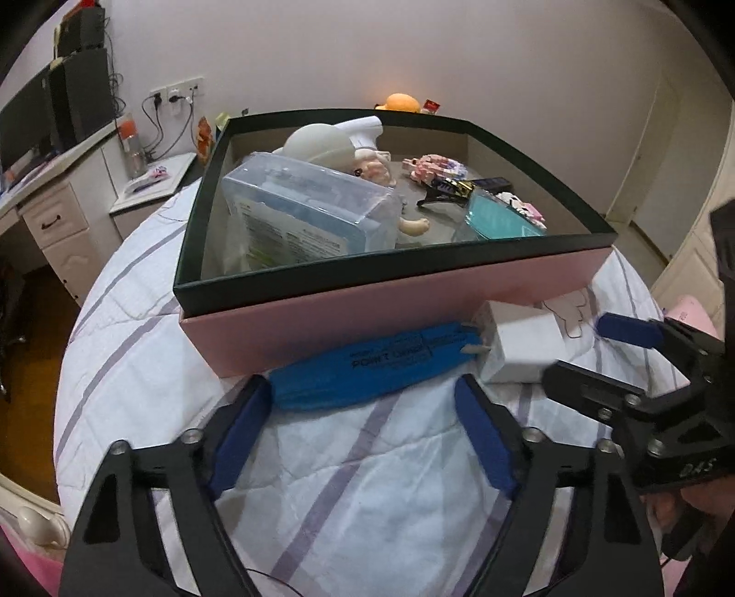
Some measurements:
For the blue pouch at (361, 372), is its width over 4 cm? no
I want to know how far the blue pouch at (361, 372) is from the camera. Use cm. roughly 12 cm
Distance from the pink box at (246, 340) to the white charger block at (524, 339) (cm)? roughly 13 cm
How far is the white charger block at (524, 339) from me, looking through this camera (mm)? roughly 122 mm
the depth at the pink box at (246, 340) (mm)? roughly 99 mm
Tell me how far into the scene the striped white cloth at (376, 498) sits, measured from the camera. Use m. roughly 0.09 m
